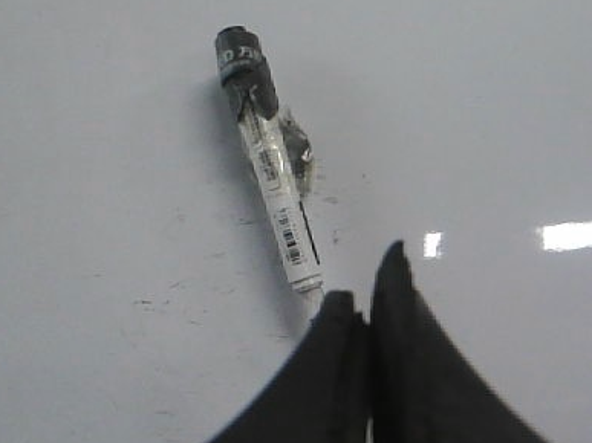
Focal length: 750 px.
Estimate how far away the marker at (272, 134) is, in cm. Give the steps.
Actual span ≈ 11.7 cm
Edges: (236, 26), (323, 283)
Apparent span = sqrt((323 - 236)^2 + (283 - 26)^2) = 271 px
Distance = focal length * actual span / apparent span = 750 * 11.7 / 271 = 32.4 cm
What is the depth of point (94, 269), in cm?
33.0
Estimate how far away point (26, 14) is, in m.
0.343
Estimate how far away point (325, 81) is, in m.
0.344
